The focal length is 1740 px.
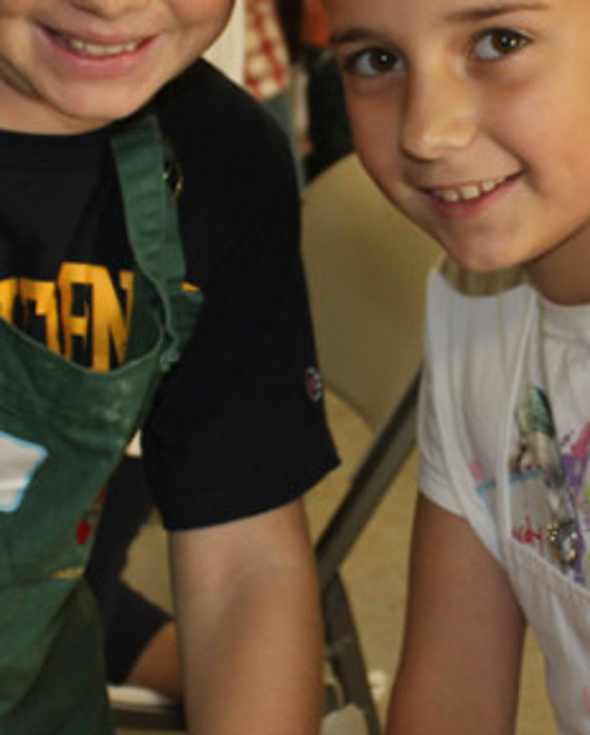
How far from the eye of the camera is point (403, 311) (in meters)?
1.72

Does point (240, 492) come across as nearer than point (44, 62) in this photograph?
No

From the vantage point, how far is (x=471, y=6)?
84cm

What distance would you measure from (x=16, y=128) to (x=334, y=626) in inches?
39.5

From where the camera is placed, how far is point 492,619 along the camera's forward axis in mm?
984

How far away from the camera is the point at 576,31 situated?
0.86m

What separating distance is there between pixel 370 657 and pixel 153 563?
37 centimetres

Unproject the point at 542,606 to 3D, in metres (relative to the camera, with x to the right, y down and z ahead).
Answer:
(0.13, 0.13, 0.93)

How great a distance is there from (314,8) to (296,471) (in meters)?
3.15

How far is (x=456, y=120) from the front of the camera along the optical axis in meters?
0.86

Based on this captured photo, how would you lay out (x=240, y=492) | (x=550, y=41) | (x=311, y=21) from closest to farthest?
(x=550, y=41) < (x=240, y=492) < (x=311, y=21)

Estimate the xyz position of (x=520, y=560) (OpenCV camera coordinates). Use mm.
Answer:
(122, 105, 944)

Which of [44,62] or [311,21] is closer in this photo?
[44,62]

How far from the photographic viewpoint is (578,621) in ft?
2.97

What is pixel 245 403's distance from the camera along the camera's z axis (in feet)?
3.35

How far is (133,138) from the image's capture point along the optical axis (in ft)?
3.17

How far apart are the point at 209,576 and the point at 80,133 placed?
276 millimetres

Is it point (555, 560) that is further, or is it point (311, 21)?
point (311, 21)

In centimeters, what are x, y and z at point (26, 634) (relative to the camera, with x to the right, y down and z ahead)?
(-16, 16, 101)

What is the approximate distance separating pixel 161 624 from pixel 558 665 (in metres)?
1.20

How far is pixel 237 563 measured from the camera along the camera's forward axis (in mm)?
1037

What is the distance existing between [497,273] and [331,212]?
0.90m

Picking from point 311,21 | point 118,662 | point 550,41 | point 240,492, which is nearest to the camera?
point 550,41
